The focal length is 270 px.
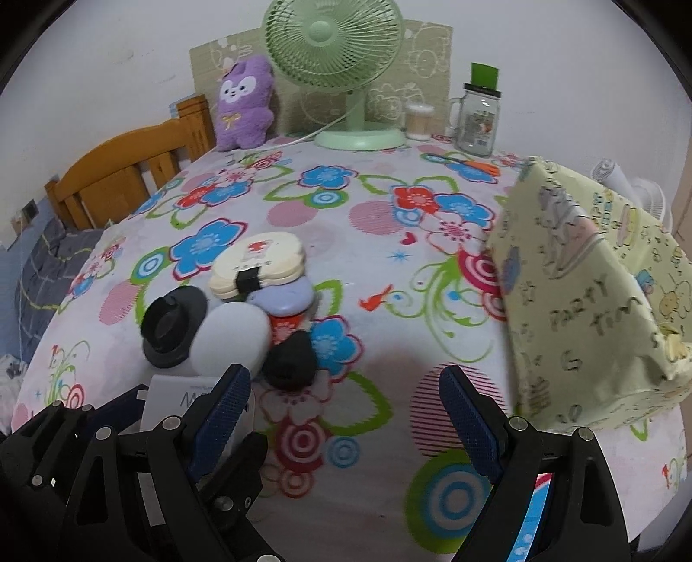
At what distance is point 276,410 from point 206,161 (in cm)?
51.5

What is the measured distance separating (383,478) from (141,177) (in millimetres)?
927

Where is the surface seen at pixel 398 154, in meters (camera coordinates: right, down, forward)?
(0.087, -0.230, 0.382)

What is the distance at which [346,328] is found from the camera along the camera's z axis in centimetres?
16.4

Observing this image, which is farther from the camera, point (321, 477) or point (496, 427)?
point (321, 477)

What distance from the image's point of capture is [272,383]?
5.44 inches

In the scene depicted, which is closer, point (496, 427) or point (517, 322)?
point (496, 427)

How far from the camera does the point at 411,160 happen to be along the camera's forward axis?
36.2cm

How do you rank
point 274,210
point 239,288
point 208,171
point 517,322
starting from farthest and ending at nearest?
point 208,171
point 274,210
point 239,288
point 517,322

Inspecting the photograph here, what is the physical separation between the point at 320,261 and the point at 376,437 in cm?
13.6

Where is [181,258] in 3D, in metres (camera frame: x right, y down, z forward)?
(-0.158, -0.037, 0.223)

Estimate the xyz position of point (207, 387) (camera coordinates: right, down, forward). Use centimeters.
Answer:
(-6.5, 4.4, 11.0)

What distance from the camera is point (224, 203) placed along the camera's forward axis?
0.29 meters

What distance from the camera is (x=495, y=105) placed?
324mm

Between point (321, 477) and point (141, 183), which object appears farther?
point (141, 183)

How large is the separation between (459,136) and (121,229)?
59.2 cm

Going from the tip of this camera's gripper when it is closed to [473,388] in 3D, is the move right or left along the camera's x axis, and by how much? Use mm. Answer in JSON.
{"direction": "right", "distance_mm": 48}

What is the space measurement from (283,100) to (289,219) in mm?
430

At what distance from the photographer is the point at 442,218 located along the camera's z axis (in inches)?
9.76

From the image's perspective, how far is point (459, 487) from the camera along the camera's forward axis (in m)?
0.10

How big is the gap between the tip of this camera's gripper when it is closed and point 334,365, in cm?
1.9

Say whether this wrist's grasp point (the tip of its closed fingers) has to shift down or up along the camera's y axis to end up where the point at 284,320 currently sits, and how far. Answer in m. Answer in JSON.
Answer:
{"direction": "up", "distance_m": 0.021}

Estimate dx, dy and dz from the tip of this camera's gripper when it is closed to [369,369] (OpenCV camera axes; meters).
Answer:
(0.013, 0.004, 0.016)

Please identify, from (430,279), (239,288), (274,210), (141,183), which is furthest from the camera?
(141,183)

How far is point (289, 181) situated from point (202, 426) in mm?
312

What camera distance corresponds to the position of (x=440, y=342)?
0.15 m

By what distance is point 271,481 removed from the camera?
0.340ft
